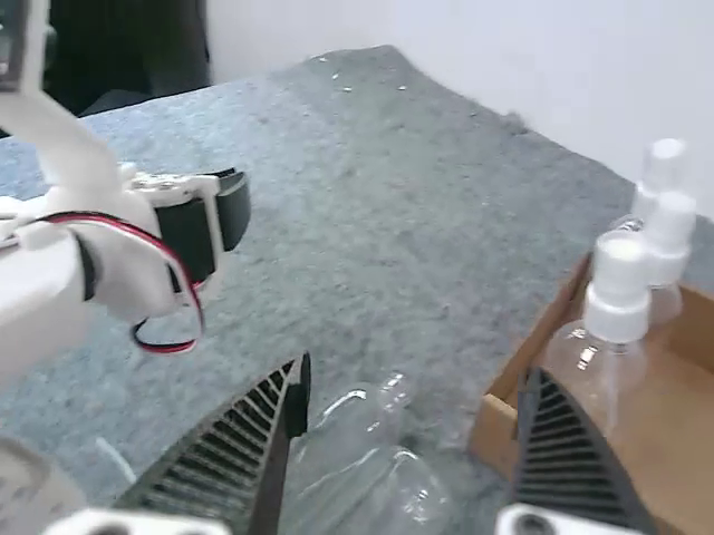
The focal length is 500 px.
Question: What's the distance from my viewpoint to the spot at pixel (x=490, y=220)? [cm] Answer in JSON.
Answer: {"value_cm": 43.9}

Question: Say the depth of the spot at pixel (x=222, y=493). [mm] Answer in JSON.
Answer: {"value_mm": 84}

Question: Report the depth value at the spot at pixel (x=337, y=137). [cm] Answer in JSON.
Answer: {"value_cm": 53.9}

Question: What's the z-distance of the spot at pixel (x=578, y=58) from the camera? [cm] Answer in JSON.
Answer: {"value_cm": 47.9}

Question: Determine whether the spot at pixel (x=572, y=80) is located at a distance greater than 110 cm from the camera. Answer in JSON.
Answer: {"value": false}

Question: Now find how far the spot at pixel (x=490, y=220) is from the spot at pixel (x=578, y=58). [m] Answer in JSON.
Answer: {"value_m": 0.187}

